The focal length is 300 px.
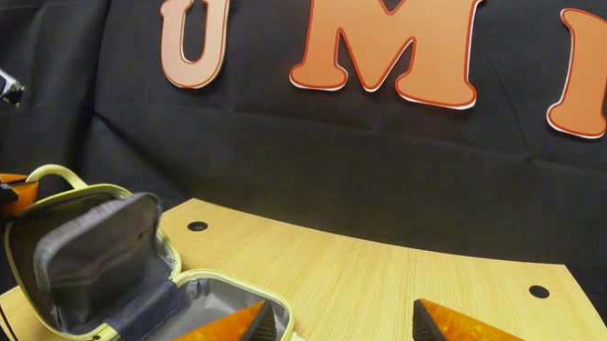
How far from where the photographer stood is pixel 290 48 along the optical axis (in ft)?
1.812

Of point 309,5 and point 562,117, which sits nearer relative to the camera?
point 562,117

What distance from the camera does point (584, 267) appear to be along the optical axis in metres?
0.445

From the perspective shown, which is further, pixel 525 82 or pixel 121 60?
pixel 121 60

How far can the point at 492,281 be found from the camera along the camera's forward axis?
0.490m

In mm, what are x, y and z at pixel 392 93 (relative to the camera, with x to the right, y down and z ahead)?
(155, -160, 504)

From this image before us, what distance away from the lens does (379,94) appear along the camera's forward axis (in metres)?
0.516

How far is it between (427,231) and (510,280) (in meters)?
0.232

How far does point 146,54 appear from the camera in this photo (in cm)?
70.5

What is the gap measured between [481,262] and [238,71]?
72.6 centimetres

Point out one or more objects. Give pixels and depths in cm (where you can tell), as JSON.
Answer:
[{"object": "light wooden table", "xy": [356, 277], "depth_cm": 53.1}, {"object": "small pale yellow suitcase", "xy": [119, 268]}]

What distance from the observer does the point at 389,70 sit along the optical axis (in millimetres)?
488

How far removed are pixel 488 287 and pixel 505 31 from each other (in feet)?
1.805

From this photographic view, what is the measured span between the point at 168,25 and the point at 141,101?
0.267 metres

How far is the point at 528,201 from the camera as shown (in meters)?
0.466

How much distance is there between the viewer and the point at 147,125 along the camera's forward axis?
0.811 metres

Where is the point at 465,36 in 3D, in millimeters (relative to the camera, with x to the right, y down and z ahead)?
(260, -264, 406)

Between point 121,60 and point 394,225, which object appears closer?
point 394,225
